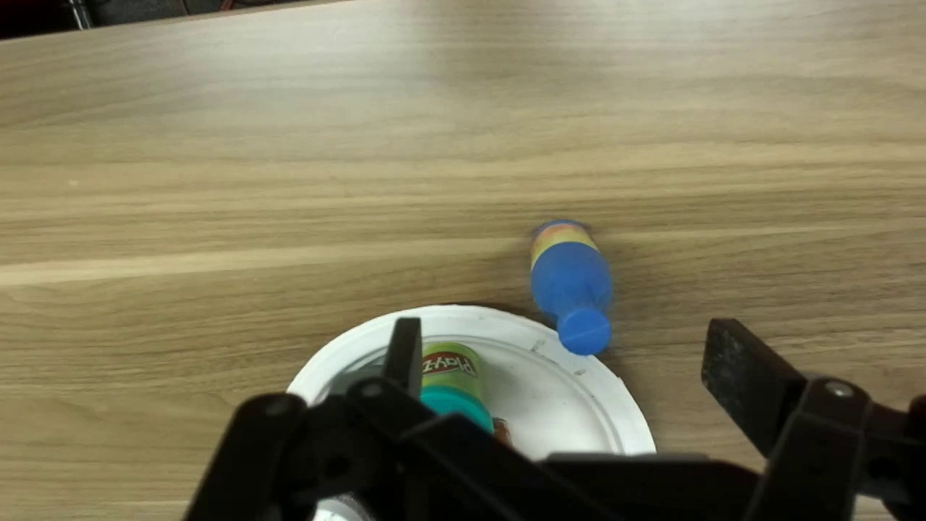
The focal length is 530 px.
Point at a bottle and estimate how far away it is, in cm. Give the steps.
Location: (570, 276)
Edge pixels: (531, 287), (611, 287)
Span in pixels = 611 − 531 = 80 px
Actual span ≈ 3.1 cm
Depth = focal length × actual span / span in pixels = 530 × 3.1 / 80 = 20.5 cm
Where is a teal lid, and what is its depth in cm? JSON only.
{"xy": [448, 400], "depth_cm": 23.8}
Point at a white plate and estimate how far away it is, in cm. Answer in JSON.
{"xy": [558, 395], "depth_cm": 29.5}
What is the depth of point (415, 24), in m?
0.251
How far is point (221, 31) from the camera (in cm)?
26.1
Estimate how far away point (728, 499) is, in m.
0.086
